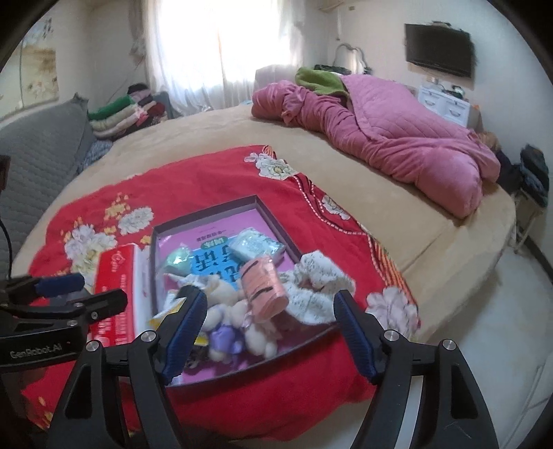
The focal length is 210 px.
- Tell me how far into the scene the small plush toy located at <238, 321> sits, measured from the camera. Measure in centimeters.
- It's about 20.9 centimeters away.
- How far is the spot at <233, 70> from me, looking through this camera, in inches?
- 82.3 inches from the camera.
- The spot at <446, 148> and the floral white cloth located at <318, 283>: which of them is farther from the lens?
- The spot at <446, 148> is further away.
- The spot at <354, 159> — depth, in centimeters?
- I'd say 63.8 centimeters.
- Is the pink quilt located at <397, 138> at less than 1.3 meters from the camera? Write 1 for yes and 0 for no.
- 1
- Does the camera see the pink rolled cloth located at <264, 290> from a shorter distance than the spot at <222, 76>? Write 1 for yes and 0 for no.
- 1
